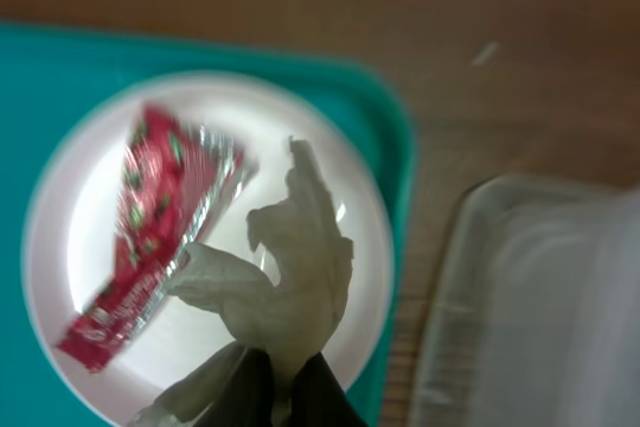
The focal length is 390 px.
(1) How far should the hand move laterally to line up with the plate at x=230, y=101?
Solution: 1.0 inches left
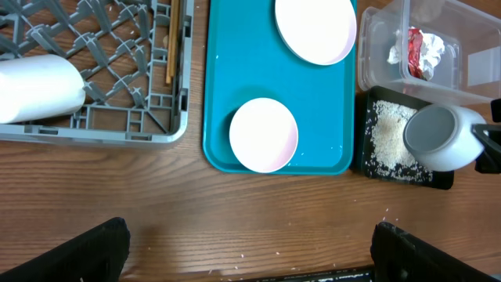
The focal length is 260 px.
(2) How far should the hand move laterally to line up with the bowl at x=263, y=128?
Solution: 0.8 inches right
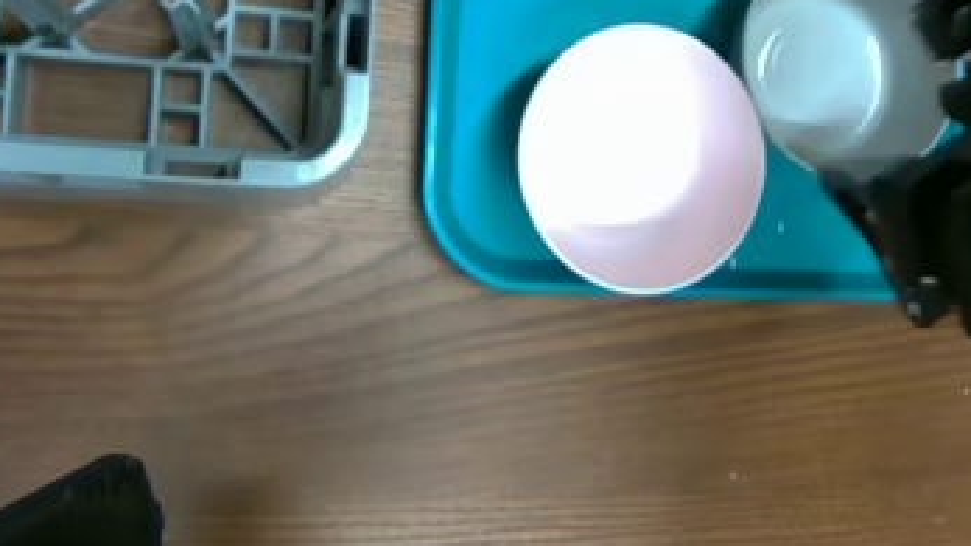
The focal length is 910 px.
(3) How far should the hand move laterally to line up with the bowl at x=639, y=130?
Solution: 0.8 inches right
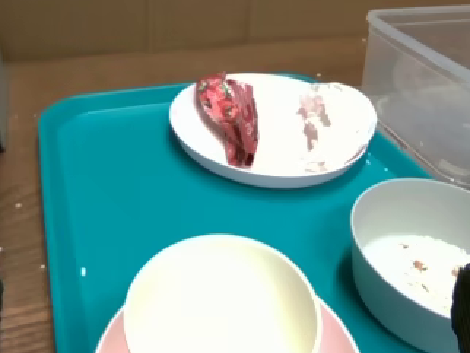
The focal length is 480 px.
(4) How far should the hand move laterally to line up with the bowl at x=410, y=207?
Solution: 5.1 inches right
